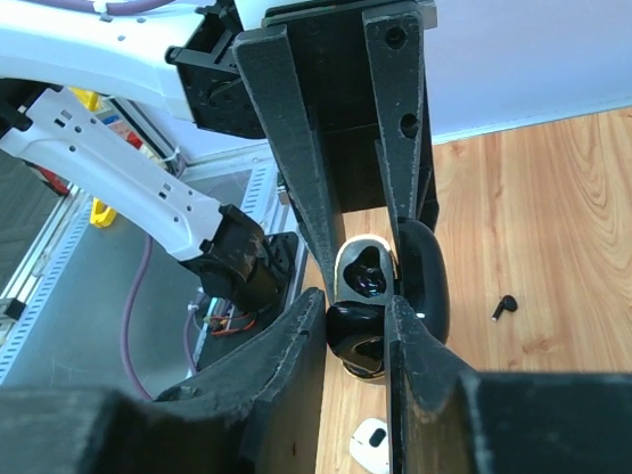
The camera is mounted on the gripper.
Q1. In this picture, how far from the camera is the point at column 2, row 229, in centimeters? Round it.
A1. ~299 cm

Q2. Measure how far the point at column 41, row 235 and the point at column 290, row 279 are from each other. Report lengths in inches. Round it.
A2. ~24 in

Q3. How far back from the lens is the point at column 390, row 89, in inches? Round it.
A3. ~7 in

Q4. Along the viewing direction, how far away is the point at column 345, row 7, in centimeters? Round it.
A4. ~18 cm

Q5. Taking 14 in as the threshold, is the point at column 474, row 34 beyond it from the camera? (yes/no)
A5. yes

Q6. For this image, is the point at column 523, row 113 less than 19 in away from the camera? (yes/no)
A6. no

